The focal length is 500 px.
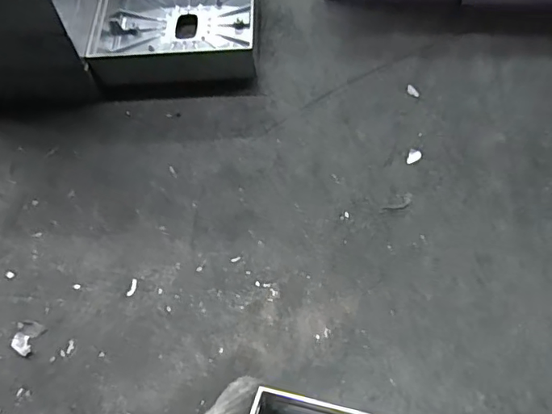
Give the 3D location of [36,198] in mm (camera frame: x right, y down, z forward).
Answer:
(-181, -6, 411)

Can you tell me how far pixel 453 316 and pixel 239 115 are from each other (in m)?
0.23

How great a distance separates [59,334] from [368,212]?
0.748 ft

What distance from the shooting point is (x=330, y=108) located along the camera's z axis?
423 mm

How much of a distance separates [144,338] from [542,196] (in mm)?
301

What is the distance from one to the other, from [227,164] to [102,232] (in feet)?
0.34

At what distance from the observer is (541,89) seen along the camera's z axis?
409 millimetres

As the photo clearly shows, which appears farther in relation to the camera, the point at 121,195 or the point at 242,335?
the point at 121,195

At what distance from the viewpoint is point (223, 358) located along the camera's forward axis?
330mm

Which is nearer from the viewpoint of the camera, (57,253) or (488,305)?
(488,305)

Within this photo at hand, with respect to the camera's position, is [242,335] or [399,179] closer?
[242,335]

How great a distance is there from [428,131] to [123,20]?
29.3 centimetres

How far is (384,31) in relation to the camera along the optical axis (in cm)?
46.1

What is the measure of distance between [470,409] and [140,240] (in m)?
0.25

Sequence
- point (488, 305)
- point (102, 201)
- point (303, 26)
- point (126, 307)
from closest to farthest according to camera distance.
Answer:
point (488, 305) → point (126, 307) → point (102, 201) → point (303, 26)

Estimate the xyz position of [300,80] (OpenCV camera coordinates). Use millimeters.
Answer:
(23, -110, 443)

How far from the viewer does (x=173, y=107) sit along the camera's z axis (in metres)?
0.44

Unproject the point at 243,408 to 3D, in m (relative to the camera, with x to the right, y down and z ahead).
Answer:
(-0.017, 0.110, 0.274)

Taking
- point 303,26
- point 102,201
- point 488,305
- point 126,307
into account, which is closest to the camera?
point 488,305

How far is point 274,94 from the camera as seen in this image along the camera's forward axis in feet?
1.44

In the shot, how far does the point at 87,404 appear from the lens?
0.33 metres

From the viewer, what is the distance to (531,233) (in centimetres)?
34.0

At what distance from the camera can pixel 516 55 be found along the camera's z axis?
16.99 inches
